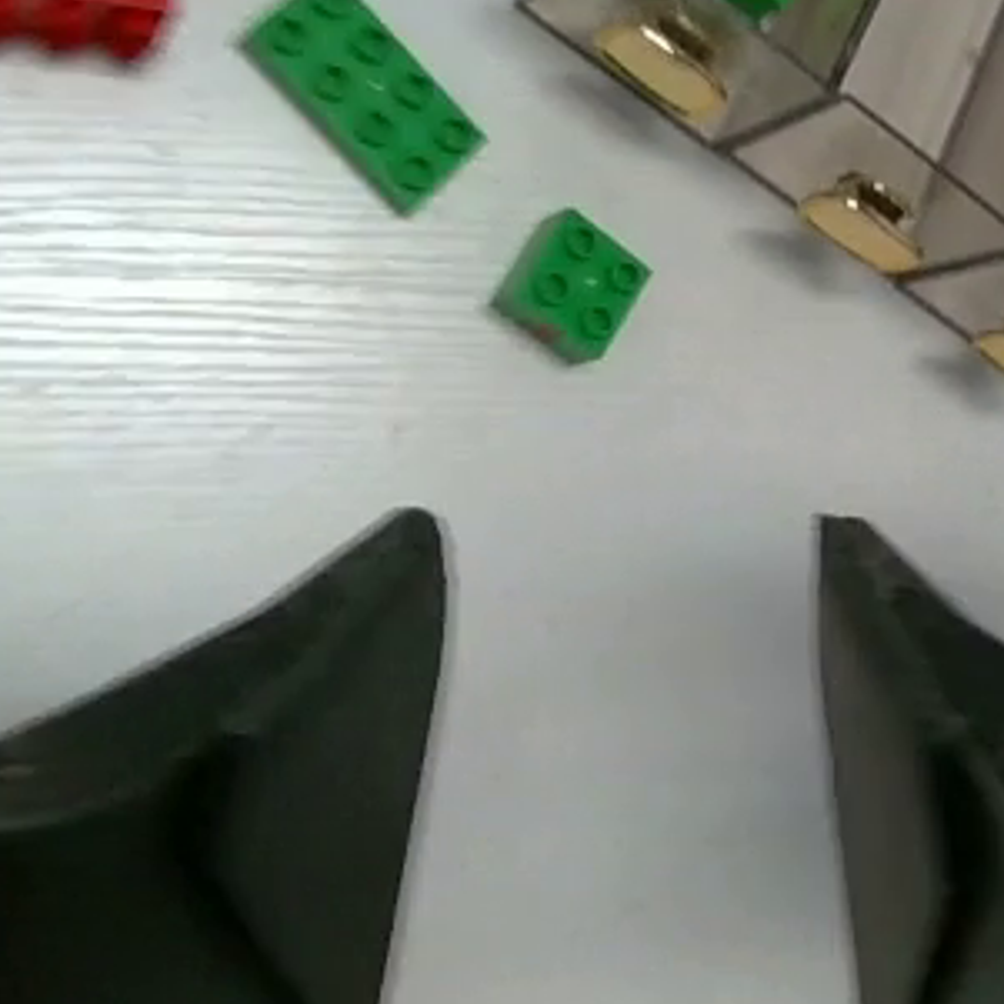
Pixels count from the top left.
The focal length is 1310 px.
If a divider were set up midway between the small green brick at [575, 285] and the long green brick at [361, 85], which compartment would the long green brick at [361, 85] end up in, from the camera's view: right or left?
Left.
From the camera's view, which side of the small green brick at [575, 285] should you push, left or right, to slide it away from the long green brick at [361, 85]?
Left.
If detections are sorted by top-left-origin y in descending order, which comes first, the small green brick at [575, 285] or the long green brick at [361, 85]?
The small green brick.
